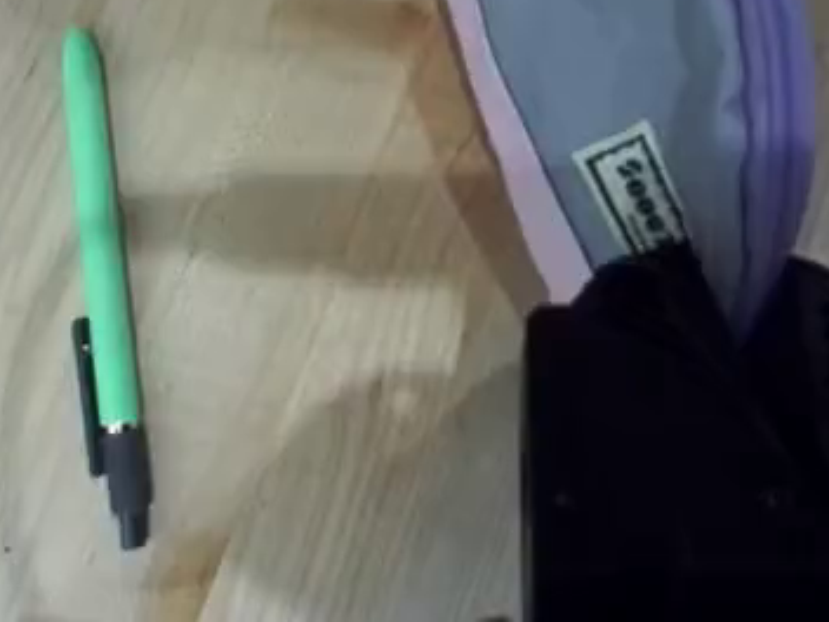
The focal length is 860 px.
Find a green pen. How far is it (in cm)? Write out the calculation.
Position in the image: (104, 281)
Edge pixels: (70, 29), (127, 549)
Size in pixels = sqrt((127 - 70)^2 + (549 - 29)^2) = 523 px
Real size: about 14.6 cm
Depth = focal length * real size / size in pixels = 860 * 14.6 / 523 = 24.0 cm
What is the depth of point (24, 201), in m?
0.246
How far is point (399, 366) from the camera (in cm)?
25.2
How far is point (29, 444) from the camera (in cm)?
23.9
